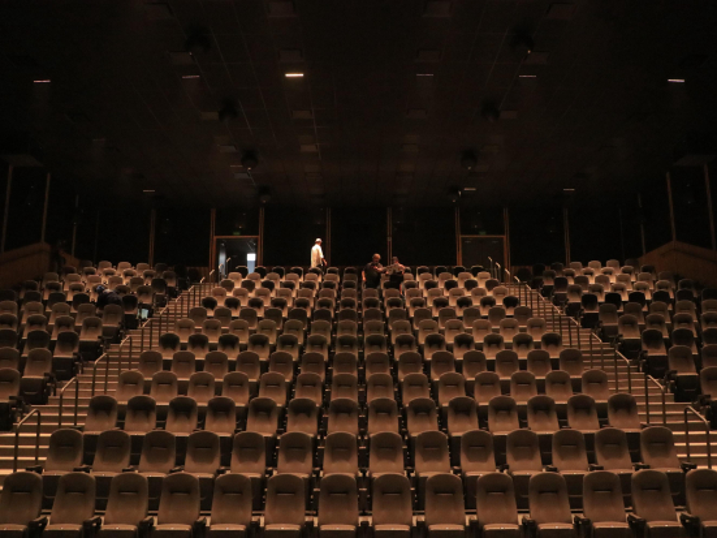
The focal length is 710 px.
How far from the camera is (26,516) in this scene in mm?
6004

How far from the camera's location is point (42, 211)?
15087 mm

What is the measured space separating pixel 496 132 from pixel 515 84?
215 cm

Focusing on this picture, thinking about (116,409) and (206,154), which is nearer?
(116,409)

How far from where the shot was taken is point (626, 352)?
9.60 m

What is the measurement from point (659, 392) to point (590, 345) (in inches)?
45.3

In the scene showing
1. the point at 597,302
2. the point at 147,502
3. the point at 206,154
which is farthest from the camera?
the point at 206,154

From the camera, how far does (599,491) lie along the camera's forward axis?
6018 mm

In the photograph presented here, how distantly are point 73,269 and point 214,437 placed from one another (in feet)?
30.3

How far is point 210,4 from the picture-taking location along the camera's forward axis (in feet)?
26.4

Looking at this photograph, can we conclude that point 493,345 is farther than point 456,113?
No

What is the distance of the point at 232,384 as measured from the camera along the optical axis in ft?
25.7

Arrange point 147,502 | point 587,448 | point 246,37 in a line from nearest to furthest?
point 147,502
point 587,448
point 246,37

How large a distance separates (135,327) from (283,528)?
613 cm

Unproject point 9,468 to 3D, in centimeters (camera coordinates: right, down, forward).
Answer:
(-348, 199, 711)

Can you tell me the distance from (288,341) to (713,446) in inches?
198

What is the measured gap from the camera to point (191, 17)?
27.3ft

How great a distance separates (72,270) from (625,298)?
10794mm

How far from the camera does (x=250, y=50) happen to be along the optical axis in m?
9.10

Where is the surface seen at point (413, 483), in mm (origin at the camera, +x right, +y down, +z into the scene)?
(512, 2013, 6648)

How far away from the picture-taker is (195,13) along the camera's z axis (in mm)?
8242

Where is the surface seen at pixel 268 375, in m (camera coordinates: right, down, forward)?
(-1.00, 1.18, 7.88)
